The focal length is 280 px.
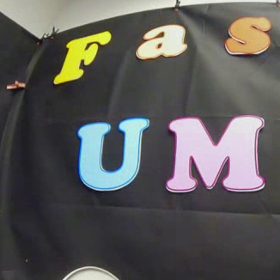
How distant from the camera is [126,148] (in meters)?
1.142

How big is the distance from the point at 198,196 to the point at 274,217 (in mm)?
288

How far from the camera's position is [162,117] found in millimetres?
1123

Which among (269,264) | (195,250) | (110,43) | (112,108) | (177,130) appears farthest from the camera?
(110,43)

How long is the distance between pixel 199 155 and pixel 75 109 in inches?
26.60

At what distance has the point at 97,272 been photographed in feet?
1.876

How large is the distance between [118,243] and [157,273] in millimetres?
209

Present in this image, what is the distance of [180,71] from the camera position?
116.3cm

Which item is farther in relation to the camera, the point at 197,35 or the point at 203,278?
the point at 197,35

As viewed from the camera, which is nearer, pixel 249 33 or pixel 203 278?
pixel 203 278

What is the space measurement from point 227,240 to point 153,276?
1.156ft

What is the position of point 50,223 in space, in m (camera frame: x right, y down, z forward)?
(-0.462, 0.390, 1.213)

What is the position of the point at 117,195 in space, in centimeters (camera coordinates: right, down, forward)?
(-9.8, 24.2, 110.3)

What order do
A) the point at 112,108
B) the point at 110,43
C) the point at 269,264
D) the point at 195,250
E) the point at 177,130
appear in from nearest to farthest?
the point at 269,264 < the point at 195,250 < the point at 177,130 < the point at 112,108 < the point at 110,43

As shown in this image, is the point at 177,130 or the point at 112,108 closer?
the point at 177,130

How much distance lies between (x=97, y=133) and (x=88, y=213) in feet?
1.239

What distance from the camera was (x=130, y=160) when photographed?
1.119m

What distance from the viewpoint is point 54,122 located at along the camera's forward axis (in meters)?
1.342

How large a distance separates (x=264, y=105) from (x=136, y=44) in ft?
2.388

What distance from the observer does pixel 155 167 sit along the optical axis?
3.508 feet

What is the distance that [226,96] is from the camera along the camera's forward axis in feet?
3.429

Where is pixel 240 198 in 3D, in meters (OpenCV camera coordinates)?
(0.349, 0.237, 0.901)

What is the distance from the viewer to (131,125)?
1.165 metres
